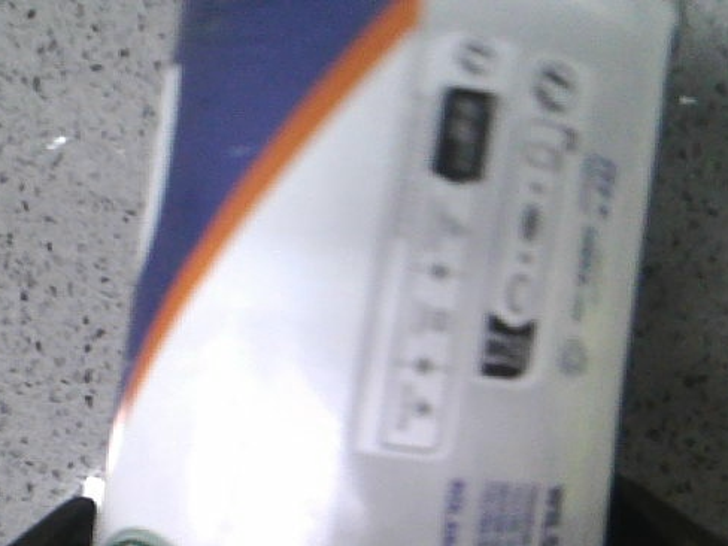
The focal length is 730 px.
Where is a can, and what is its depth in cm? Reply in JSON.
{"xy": [387, 372], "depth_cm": 7.5}
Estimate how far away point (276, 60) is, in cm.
7.6
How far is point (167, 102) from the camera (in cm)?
8.5
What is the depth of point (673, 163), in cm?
14.3
